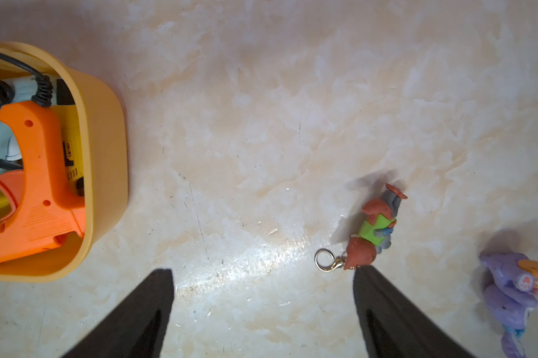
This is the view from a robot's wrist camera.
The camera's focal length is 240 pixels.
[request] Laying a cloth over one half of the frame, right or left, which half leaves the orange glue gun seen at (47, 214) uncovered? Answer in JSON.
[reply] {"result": "right"}
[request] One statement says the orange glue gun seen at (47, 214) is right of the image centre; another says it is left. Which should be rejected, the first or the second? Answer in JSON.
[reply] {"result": "the first"}
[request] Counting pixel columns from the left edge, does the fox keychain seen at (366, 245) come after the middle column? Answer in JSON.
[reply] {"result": "yes"}
